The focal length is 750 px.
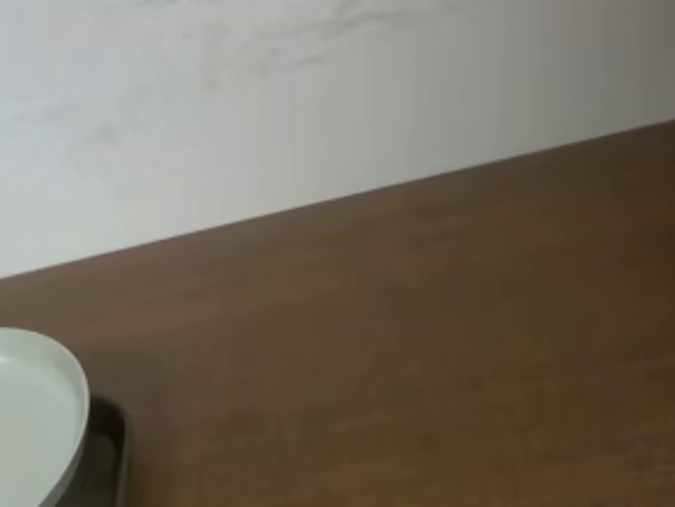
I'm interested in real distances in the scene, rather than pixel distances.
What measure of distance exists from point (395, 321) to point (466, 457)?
0.121 meters

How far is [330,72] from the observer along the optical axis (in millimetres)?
588

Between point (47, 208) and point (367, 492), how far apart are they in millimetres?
387

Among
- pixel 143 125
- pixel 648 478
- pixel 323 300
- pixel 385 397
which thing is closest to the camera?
pixel 648 478

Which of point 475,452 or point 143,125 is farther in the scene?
point 143,125

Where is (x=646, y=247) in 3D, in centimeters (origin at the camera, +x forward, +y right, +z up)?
(48.5, 17.5, 0.2)

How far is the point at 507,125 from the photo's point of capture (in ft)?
2.071

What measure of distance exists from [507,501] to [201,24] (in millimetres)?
395

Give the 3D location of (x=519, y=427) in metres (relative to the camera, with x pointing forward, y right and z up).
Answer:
(0.358, 0.080, -0.080)

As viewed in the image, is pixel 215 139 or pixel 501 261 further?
pixel 215 139

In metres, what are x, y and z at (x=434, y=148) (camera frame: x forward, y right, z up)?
(0.629, 0.072, 0.082)

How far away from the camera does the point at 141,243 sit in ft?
2.023

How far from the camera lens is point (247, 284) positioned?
52.3 centimetres

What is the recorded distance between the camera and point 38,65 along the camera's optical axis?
0.542m

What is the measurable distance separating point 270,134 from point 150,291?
6.25 inches

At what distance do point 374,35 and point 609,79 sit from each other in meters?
0.184

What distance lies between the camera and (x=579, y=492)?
0.320 m

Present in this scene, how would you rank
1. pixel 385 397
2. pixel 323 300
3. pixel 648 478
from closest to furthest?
pixel 648 478
pixel 385 397
pixel 323 300

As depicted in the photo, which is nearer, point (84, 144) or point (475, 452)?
point (475, 452)

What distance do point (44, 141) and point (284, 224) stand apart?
7.92 inches

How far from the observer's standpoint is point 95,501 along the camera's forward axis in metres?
0.342

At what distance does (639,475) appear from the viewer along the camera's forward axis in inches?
12.80

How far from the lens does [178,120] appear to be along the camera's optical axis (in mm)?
580
